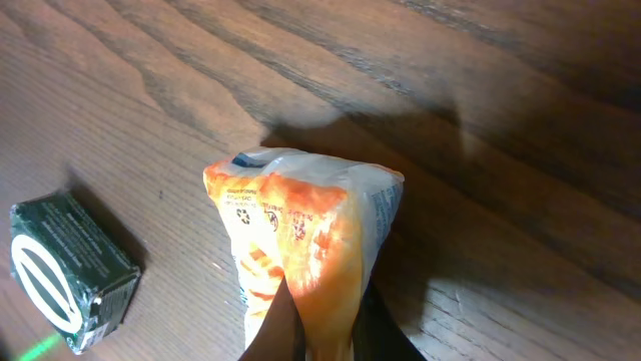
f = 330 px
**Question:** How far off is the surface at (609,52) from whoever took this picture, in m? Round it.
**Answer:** 0.06 m, roughly.

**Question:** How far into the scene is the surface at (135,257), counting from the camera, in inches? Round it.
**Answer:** It's roughly 6 in from the lens.

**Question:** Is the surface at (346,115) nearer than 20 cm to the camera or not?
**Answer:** yes

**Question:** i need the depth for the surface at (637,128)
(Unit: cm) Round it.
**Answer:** Maybe 6 cm.

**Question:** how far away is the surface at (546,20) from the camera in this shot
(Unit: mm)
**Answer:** That's 66 mm.

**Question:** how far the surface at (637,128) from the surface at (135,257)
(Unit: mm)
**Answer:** Roughly 190 mm in a straight line.

